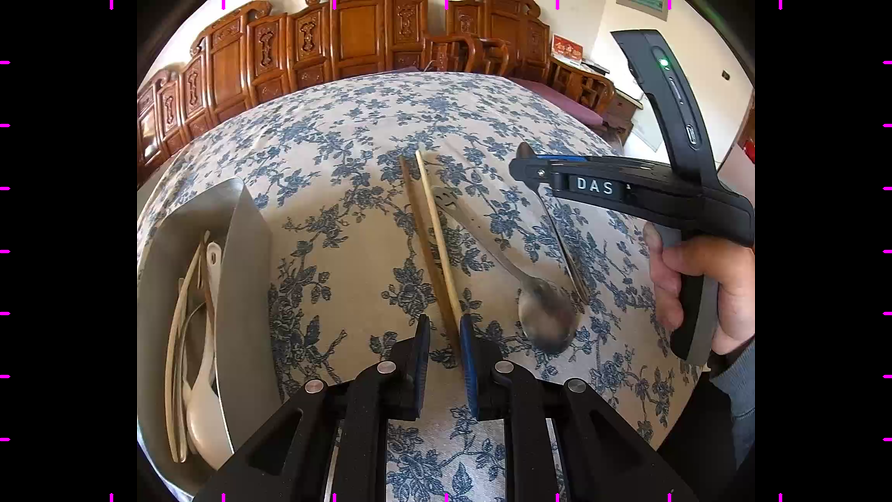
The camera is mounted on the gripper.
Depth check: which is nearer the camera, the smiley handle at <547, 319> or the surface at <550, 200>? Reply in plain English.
Should be the smiley handle at <547, 319>.

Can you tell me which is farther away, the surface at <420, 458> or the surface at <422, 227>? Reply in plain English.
The surface at <422, 227> is farther.

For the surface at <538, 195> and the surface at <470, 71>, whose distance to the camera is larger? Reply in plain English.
That's the surface at <470, 71>.

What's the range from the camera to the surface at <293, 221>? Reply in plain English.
I'd say 16.6 centimetres.

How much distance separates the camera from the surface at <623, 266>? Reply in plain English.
Around 17.8 centimetres.

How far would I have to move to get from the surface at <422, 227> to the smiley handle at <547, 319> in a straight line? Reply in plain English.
Just about 10.8 centimetres.

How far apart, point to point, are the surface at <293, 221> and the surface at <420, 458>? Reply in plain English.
That's roughly 19.1 centimetres.

